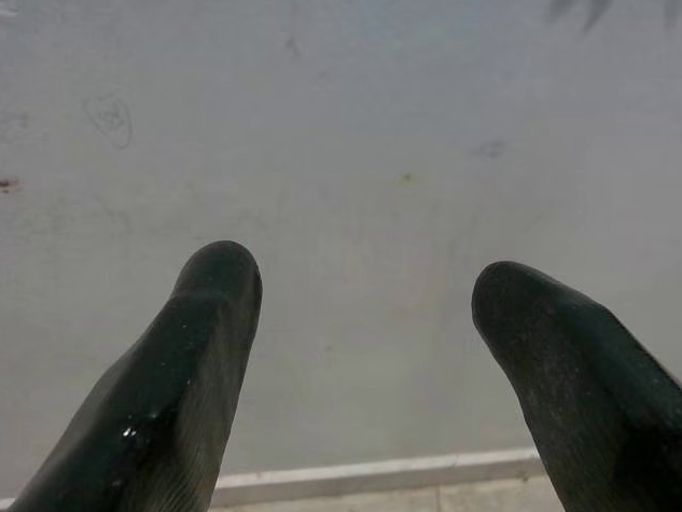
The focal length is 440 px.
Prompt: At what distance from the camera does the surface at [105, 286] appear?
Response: approx. 17.9 in

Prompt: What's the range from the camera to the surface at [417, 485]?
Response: approx. 32.9 in

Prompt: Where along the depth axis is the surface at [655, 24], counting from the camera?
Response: approx. 13.7 in

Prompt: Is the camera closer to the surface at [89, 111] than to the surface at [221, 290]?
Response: no

